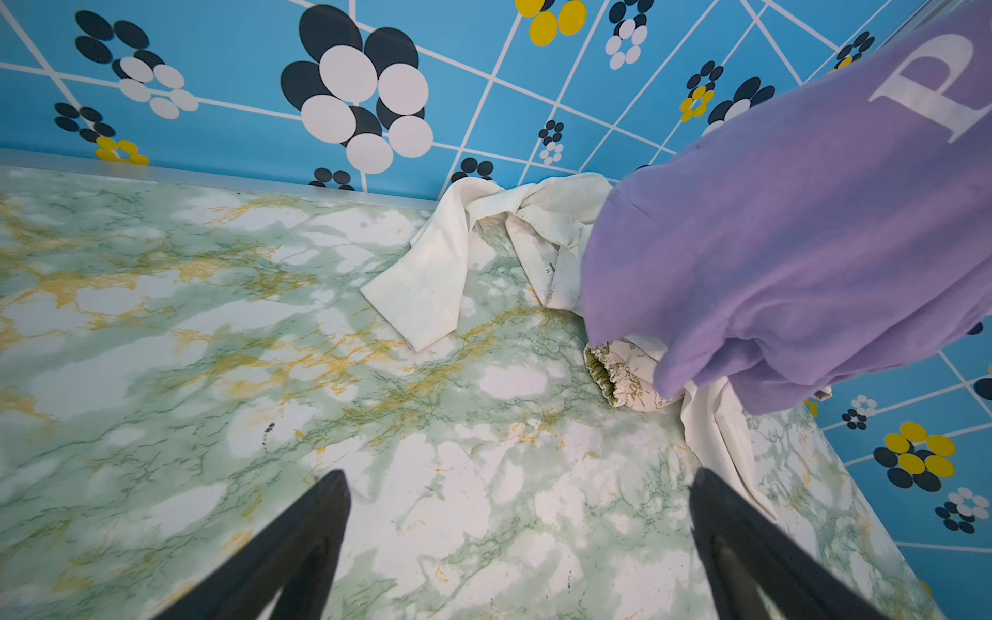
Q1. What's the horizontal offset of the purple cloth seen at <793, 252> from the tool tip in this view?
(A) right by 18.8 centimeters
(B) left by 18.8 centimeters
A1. (A)

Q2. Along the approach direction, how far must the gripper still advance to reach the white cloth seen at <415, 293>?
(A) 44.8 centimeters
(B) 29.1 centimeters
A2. (B)

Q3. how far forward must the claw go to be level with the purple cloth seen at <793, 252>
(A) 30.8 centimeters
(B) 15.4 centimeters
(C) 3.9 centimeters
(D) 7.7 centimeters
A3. (B)

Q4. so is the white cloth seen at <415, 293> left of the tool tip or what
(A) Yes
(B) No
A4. (A)

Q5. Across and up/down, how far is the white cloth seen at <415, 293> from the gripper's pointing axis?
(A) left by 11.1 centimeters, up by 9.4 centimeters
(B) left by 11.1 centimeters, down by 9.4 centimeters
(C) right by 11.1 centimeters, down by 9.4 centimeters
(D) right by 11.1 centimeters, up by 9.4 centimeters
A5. (B)

